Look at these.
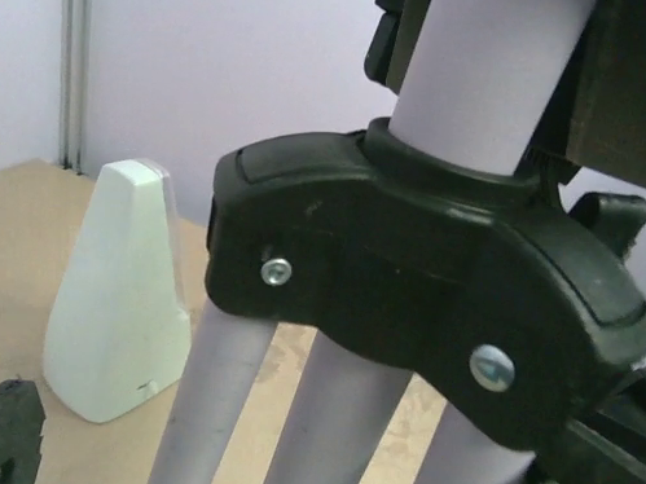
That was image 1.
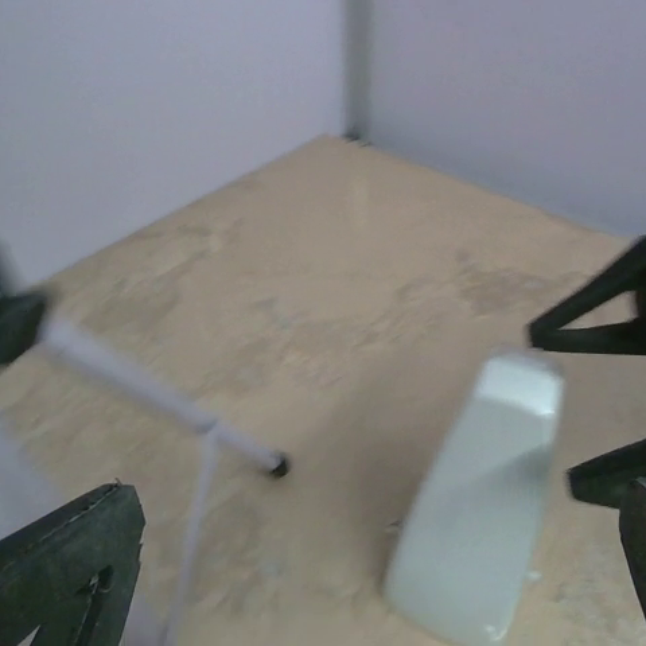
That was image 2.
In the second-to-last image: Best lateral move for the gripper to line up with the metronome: left.
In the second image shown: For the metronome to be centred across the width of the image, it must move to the left.
